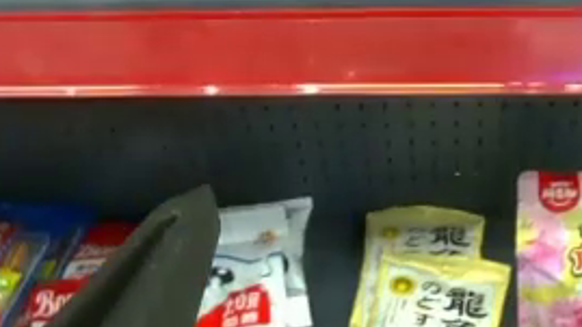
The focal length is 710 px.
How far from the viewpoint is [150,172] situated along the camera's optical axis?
0.87m

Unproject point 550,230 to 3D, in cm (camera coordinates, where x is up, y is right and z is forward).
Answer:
(-5.5, 21.8, 57.1)

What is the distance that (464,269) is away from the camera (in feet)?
2.39

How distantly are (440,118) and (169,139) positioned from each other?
0.974 ft

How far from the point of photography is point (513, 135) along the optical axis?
29.55 inches

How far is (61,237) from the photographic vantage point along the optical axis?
0.86 metres

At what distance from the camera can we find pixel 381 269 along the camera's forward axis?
0.74m

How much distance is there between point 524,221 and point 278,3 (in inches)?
12.63

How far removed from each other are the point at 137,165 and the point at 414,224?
1.050 feet

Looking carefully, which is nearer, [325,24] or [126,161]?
[325,24]

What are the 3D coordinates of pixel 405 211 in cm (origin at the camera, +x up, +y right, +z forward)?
(-5.5, 13.5, 82.0)

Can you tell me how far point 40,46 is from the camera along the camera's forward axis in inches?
14.90

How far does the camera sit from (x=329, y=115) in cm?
77.5

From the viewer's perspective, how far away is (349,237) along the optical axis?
32.00 inches

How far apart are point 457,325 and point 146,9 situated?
444 mm

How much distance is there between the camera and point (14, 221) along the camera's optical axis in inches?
34.69

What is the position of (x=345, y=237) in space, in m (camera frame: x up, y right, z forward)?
(-0.084, 0.064, 0.814)

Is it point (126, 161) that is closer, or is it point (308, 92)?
point (308, 92)

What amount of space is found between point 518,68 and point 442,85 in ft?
0.12
